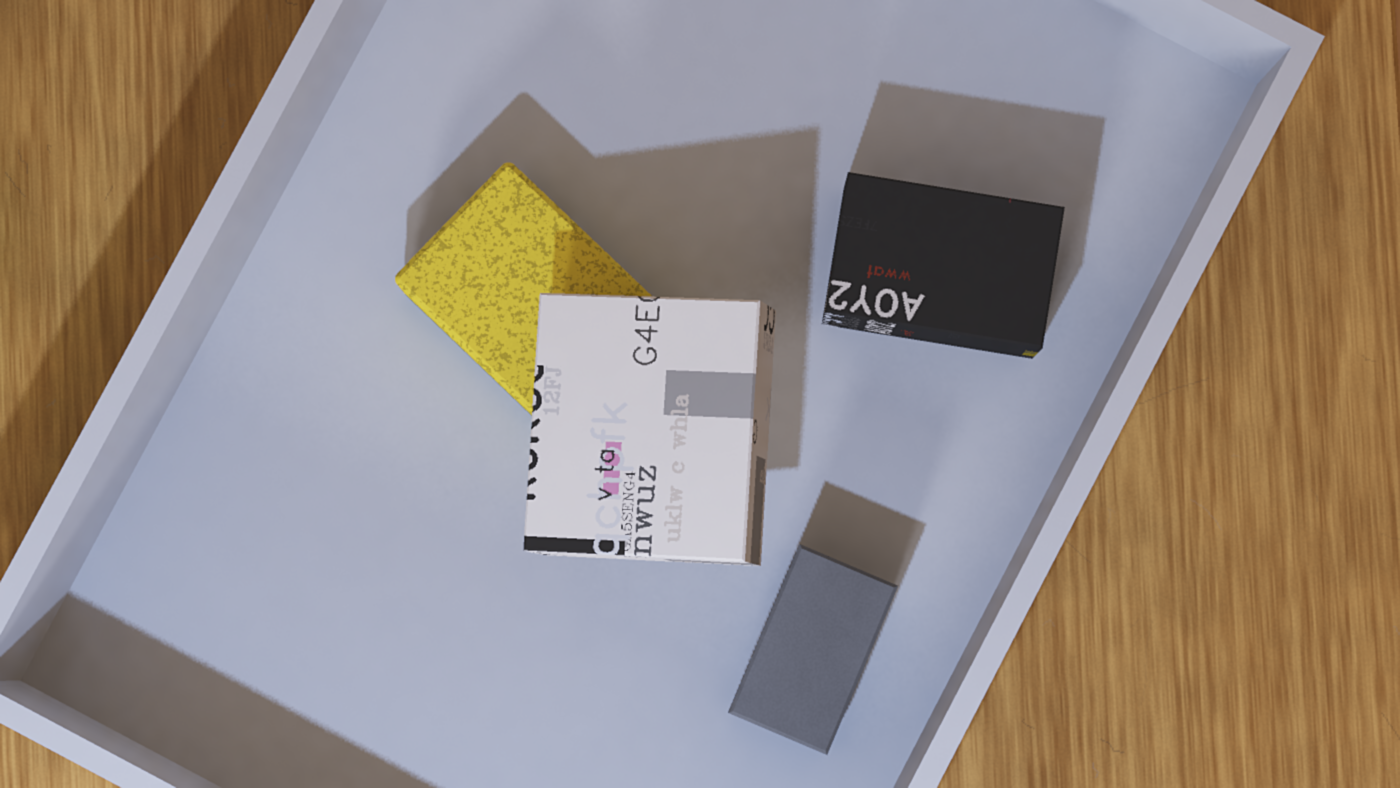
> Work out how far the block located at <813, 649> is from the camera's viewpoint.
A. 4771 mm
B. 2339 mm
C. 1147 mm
C.
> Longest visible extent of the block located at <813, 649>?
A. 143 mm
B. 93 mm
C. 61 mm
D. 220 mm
C.
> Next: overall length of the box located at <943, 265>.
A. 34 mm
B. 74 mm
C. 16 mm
B.
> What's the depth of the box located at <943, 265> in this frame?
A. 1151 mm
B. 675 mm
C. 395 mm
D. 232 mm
A.
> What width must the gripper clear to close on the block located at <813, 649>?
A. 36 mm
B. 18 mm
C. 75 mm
A.
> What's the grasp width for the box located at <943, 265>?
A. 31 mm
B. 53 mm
B.
